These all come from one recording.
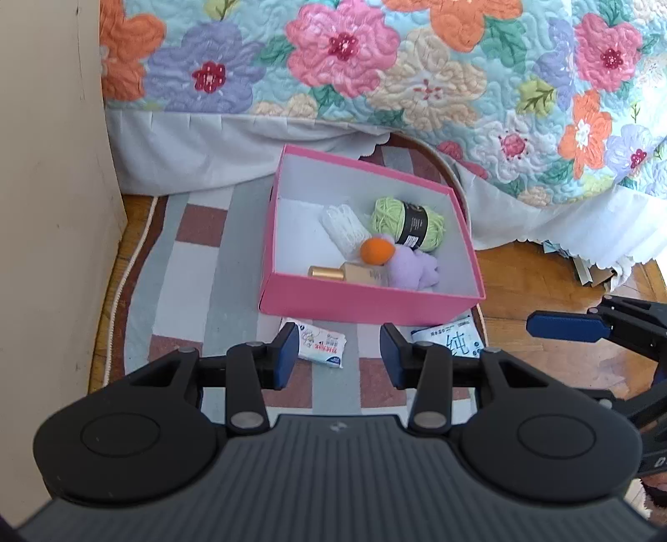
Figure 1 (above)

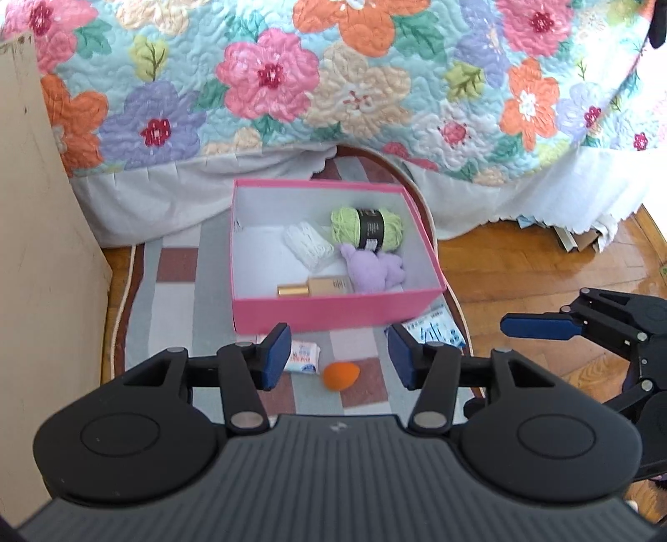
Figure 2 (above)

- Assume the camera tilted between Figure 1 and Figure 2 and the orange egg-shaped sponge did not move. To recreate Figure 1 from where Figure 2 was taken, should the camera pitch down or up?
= down
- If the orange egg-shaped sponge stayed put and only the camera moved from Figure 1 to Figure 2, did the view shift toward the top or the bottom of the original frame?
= the top
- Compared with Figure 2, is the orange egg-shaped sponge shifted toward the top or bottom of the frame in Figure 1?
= top
